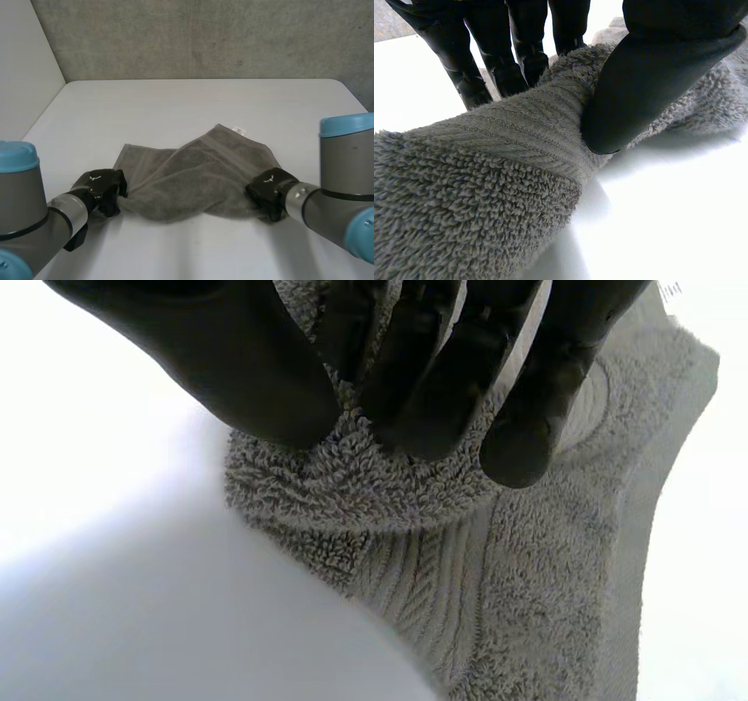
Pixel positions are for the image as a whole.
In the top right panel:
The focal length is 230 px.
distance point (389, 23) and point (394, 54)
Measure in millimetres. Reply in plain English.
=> Point (394, 54) lies at a distance from point (389, 23) of about 159 mm.
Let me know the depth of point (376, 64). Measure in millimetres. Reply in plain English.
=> Measured from the camera, point (376, 64) is 443 mm away.
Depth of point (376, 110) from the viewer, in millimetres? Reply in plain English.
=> Seen from the camera, point (376, 110) lies at a depth of 321 mm.
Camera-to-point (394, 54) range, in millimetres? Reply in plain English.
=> The depth of point (394, 54) is 481 mm.
